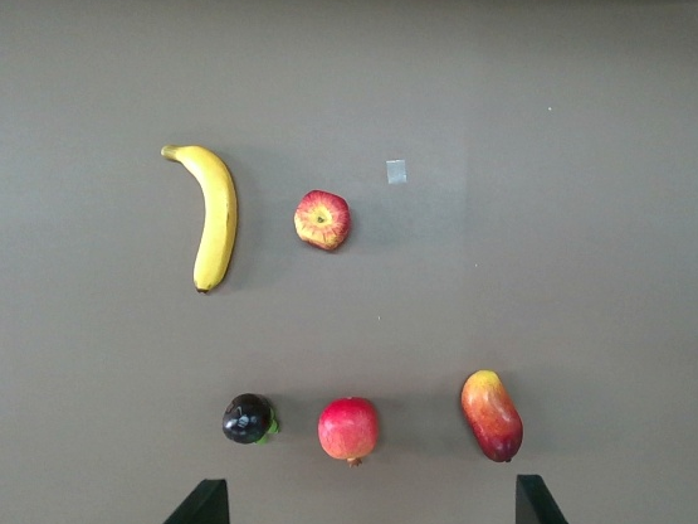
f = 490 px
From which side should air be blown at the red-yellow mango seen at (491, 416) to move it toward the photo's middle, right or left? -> right
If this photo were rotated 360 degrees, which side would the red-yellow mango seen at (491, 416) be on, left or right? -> right
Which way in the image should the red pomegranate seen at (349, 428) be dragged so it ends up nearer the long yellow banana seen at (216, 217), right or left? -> left
